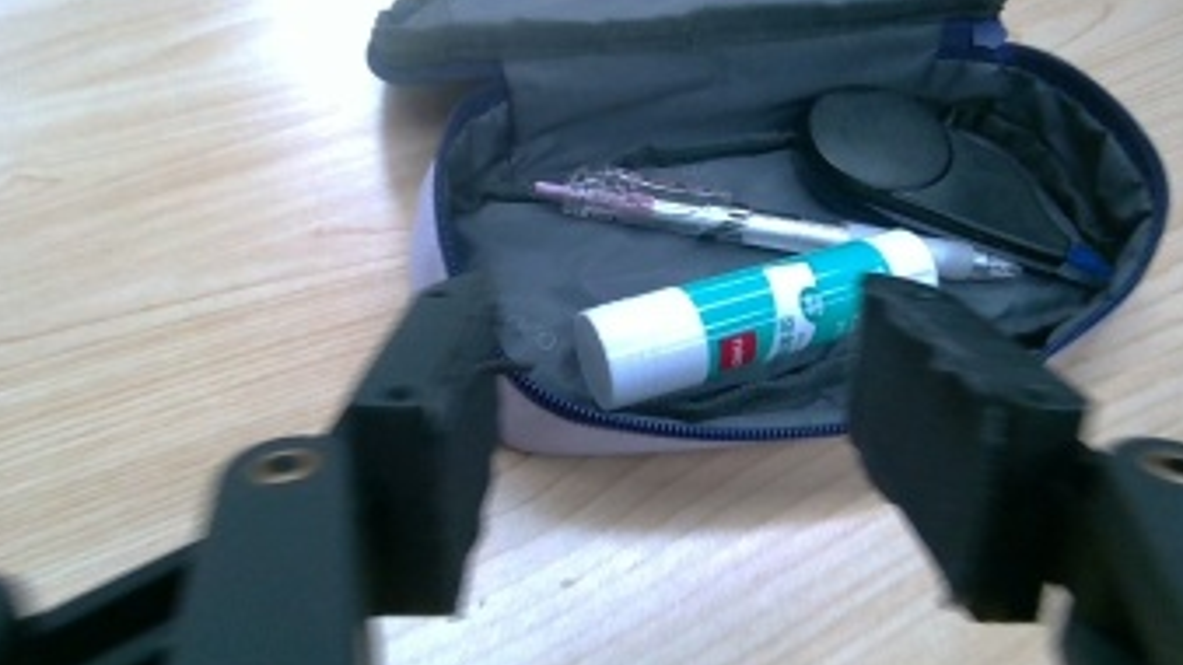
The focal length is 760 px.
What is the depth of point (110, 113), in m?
0.26
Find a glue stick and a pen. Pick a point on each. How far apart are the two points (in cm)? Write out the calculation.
Glue stick: at (670, 337), depth: about 18.5 cm
Pen: at (610, 194), depth: about 23.3 cm
Offset across the image: about 4.5 cm
Depth offset = 23.3 - 18.5 = 4.8 cm
Straight-line distance = sqrt(offset across the image^2 + depth offset^2) = sqrt(4.5^2 + 4.8^2) = 6.6 cm
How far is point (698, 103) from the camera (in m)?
0.24
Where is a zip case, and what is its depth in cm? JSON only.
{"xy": [754, 85], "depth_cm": 24.1}
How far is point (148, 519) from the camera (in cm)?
17.6
